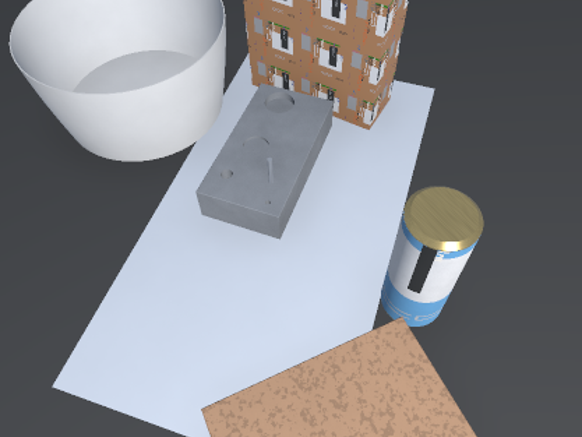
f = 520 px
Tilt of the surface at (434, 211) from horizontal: 0 degrees
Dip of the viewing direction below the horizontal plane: 56 degrees
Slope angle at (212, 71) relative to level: 82 degrees
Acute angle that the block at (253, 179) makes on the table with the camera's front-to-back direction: 22 degrees
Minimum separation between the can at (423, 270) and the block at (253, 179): 4.1 inches
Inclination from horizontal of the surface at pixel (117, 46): 80 degrees
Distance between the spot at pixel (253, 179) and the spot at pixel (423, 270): 7.6 inches
